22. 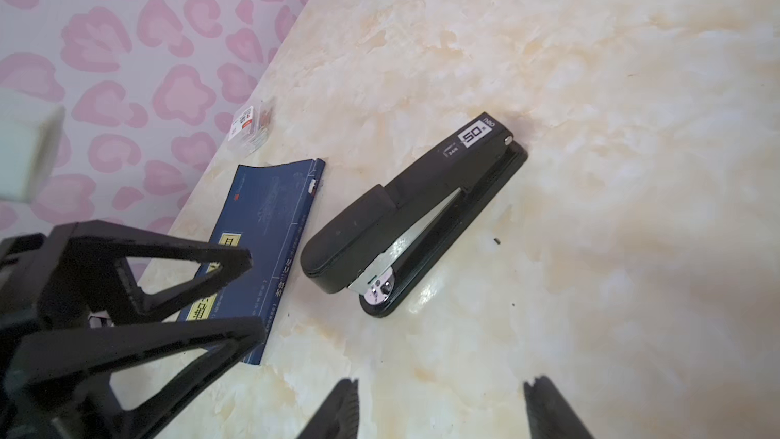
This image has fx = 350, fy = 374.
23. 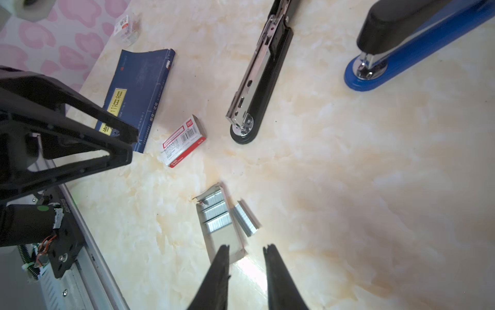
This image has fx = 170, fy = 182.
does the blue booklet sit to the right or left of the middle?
Left
